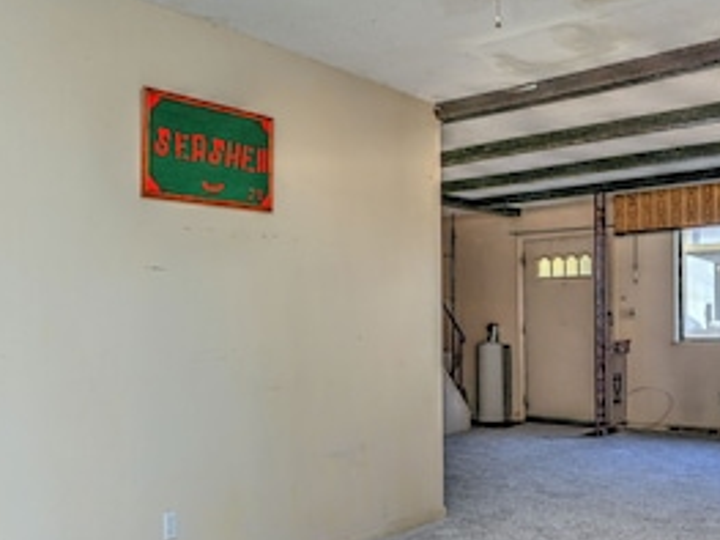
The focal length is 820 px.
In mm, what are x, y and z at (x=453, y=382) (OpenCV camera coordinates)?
(956, 1262, 9394)

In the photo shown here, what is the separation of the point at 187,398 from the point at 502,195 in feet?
21.1

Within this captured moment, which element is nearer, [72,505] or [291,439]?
[72,505]

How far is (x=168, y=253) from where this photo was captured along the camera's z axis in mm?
3378

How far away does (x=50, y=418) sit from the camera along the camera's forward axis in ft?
9.36

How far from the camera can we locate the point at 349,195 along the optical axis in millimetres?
4455

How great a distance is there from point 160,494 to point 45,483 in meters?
0.57

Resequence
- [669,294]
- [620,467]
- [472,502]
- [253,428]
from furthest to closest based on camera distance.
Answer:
1. [669,294]
2. [620,467]
3. [472,502]
4. [253,428]

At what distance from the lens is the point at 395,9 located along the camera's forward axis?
3.64 metres

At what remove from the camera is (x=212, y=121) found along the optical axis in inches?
142

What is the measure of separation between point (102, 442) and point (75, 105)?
1.30 meters

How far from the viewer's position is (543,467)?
22.6 ft

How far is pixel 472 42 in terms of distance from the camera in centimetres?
416

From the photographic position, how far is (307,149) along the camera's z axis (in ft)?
13.7

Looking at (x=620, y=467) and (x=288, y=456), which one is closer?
(x=288, y=456)

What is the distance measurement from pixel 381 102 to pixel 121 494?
2660 mm

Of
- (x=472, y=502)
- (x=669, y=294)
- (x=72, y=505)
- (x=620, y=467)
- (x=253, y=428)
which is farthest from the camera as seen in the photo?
(x=669, y=294)

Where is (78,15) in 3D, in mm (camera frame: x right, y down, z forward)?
(-1088, -976, 3052)

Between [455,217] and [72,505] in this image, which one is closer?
[72,505]

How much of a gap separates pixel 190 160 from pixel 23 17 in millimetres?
917

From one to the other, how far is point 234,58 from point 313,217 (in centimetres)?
89

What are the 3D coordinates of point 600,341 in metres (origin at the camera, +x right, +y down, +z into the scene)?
(2.46, 0.78, 9.35)

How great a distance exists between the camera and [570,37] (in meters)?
4.26
